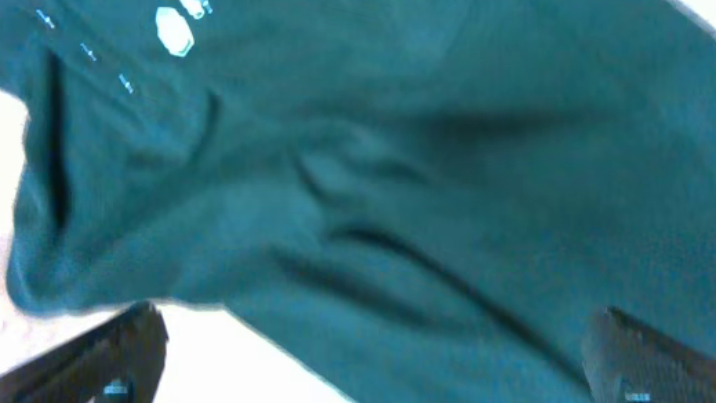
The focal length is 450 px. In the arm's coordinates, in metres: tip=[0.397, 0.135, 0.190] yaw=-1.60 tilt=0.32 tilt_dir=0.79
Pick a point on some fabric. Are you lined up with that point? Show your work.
Fabric: at (453, 151)
Where the gripper would land: (449, 156)
Error right in the picture: about 0.002 m
Error up in the picture: about 0.004 m
Picture right, in the arm's axes = (cos(yaw), sin(yaw)) = (cos(-1.60), sin(-1.60)) = (-0.029, -1.000)
Picture up, in the arm's axes = (-sin(yaw), cos(yaw)) = (1.000, -0.029)
Move = error right * picture right + error up * picture up = 0.002 * (-0.029, -1.000) + 0.004 * (1.000, -0.029) = (0.004, -0.002) m
New position = tip + move = (0.397, 0.135) + (0.004, -0.002) = (0.401, 0.133) m
Length of the move = sqrt(0.004^2 + (-0.002)^2) = 0.004 m
Lined up (within 0.02 m)? 0.004 < 0.02, so yes
